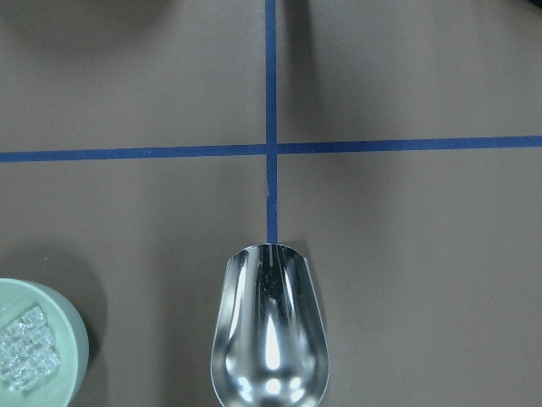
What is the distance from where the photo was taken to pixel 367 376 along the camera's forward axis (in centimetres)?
35.3

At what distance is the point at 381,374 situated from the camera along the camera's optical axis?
35.2cm

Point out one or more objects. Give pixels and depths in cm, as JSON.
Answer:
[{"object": "metal scoop", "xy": [269, 331], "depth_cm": 33.4}]

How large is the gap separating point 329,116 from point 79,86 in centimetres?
25.0

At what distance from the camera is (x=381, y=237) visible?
0.360m

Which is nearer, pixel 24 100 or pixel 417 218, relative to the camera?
pixel 417 218

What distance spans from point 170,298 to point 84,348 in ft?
0.276

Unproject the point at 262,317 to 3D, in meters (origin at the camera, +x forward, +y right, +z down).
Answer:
(0.337, -0.008, 0.099)

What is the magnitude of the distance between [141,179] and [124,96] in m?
0.085

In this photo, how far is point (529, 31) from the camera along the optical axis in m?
0.361

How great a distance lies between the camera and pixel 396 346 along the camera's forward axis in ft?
1.157

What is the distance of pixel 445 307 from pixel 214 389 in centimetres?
21.5

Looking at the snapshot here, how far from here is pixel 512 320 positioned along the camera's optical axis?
0.347 metres

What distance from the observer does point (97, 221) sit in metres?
0.382

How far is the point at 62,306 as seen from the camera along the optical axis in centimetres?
34.5

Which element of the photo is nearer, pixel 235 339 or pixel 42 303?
pixel 235 339

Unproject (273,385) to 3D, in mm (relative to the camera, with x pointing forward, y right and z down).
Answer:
(327, 1, 153)

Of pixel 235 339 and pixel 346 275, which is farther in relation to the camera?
pixel 346 275
